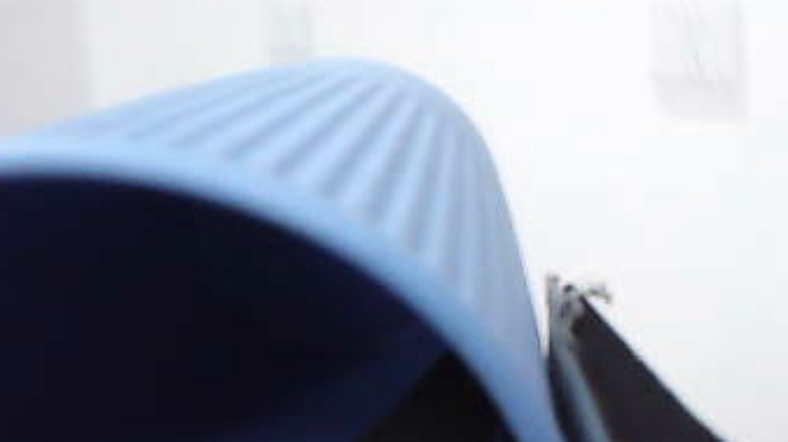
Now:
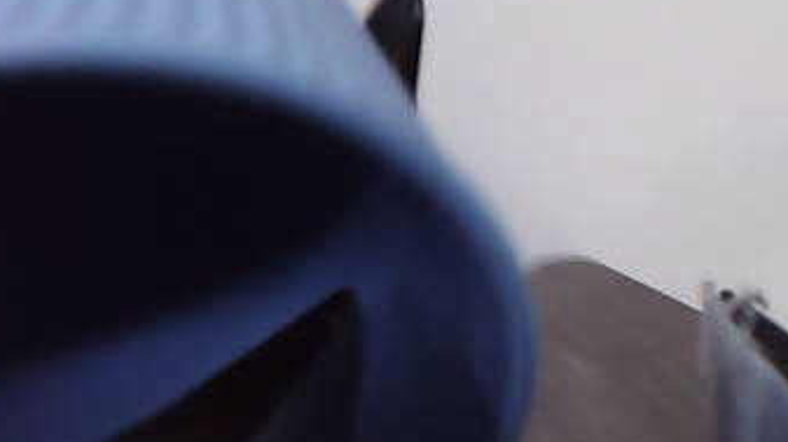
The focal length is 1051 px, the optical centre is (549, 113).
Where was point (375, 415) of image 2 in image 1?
moved
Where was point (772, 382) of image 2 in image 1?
on the gripper
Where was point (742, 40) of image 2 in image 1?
[544, 243]
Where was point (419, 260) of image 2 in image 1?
moved
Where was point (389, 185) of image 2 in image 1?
moved
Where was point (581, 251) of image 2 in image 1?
out of view
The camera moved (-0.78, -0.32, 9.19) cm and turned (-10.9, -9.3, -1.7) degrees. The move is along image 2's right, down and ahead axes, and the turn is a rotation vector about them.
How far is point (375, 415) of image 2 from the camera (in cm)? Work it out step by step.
In image 1: it moved, so can't triangulate
Depth ≈ 13.2 cm
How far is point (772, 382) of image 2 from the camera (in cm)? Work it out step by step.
In image 1: it moves with the camera, so can't triangulate
Depth ≈ 10.8 cm
